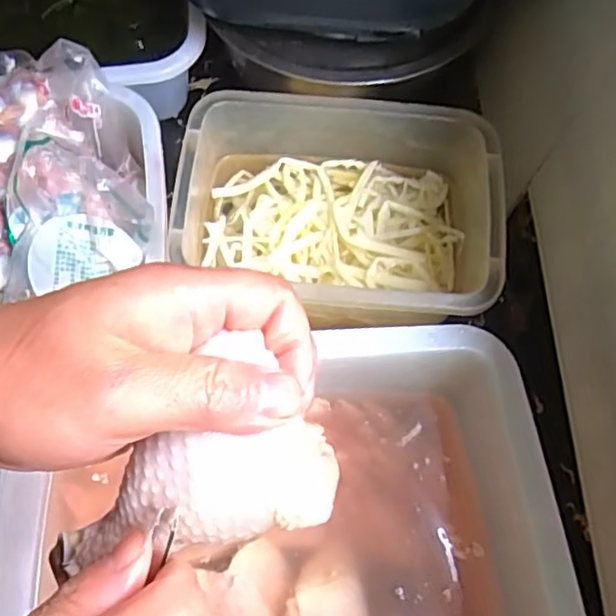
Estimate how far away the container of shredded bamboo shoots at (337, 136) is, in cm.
53.4
